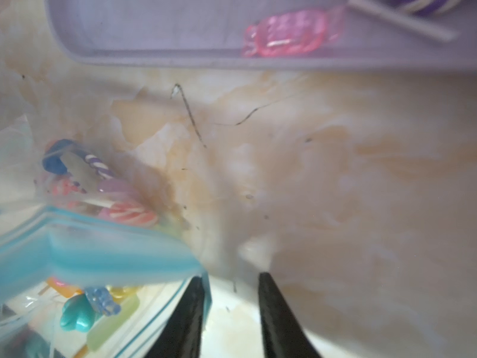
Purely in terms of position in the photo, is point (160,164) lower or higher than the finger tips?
Higher.
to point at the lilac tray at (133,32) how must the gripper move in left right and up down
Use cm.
5.5 cm left, then 10.3 cm up.
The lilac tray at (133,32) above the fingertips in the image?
Yes.
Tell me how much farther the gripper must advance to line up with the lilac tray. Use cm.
Around 6.9 cm.
